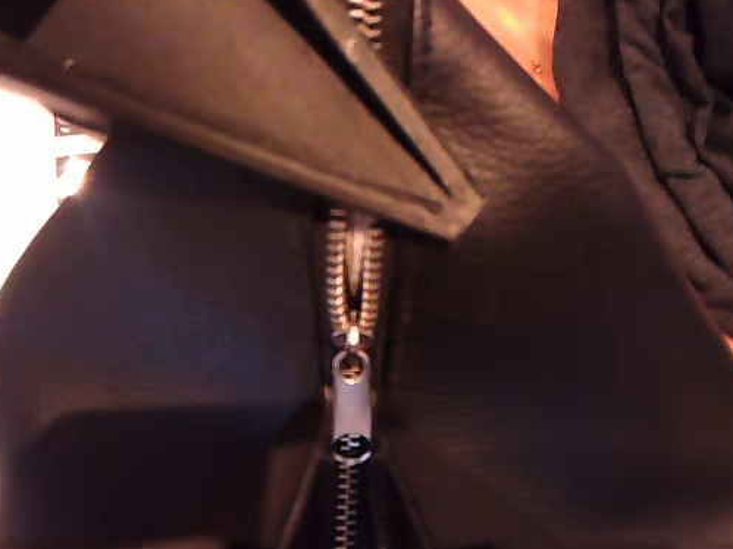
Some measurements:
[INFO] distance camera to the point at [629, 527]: 12.7 centimeters
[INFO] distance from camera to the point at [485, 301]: 11.5 centimeters
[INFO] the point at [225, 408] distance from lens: 11.9 centimeters
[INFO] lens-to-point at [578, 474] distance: 12.5 centimeters
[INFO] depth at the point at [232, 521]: 8.2 centimeters
